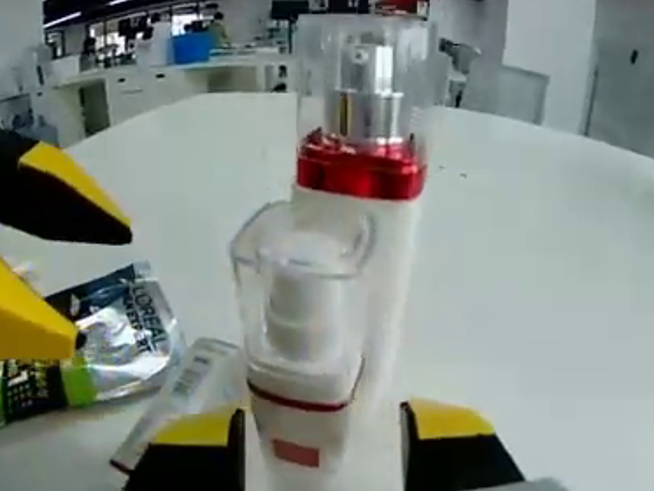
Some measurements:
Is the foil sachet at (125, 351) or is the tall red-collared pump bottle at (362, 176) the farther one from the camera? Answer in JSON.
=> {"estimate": "foil sachet"}
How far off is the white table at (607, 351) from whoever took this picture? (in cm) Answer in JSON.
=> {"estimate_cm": 19.5}
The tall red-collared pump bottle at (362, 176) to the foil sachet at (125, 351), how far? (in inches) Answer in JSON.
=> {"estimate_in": 6.9}
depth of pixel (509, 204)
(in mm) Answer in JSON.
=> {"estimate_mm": 390}
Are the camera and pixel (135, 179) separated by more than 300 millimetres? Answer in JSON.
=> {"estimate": true}
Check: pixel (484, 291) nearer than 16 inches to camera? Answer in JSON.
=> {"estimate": true}
